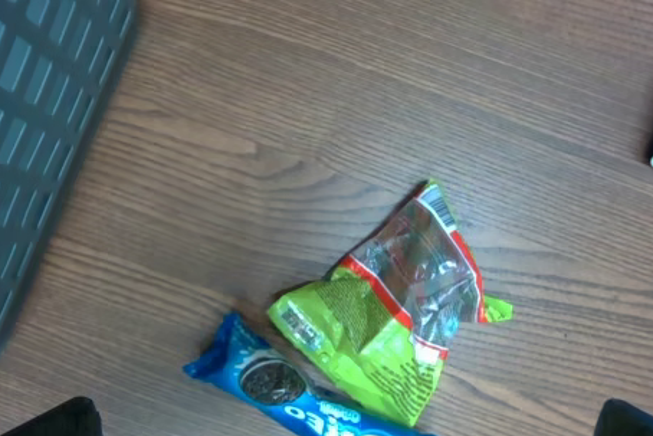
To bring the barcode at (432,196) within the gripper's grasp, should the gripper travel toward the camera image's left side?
No
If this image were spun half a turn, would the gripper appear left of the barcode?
No
